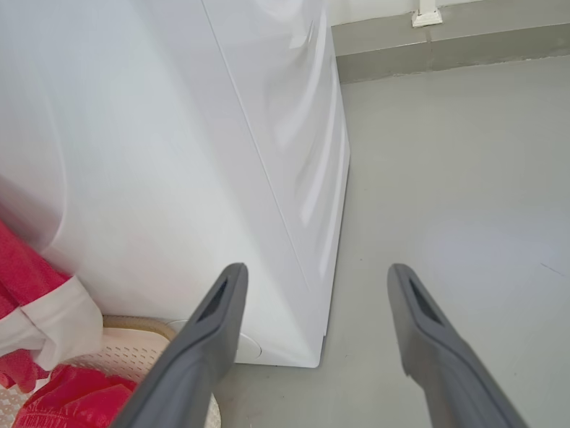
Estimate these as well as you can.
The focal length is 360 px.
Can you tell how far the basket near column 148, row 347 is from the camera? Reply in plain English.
Looking through the camera, the basket near column 148, row 347 is about 38.9 centimeters away.
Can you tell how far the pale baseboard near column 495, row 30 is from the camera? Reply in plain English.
Looking through the camera, the pale baseboard near column 495, row 30 is about 86.9 centimeters away.
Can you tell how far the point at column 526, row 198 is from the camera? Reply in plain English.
Looking through the camera, the point at column 526, row 198 is about 55.8 centimeters away.
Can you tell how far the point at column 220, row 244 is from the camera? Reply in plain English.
Looking through the camera, the point at column 220, row 244 is about 26.6 centimeters away.
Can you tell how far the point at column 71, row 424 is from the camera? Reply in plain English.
Looking through the camera, the point at column 71, row 424 is about 34.3 centimeters away.
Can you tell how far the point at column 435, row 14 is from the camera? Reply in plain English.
Looking through the camera, the point at column 435, row 14 is about 98.7 centimeters away.
